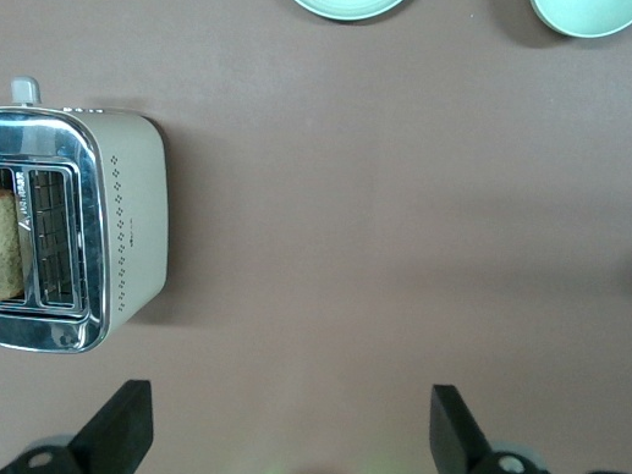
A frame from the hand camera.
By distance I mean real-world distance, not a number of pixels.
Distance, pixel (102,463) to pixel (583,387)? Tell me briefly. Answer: About 27.2 in apart.
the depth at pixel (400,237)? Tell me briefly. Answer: About 24.3 in from the camera.
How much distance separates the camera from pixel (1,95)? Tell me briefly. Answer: Close to 24.5 in.
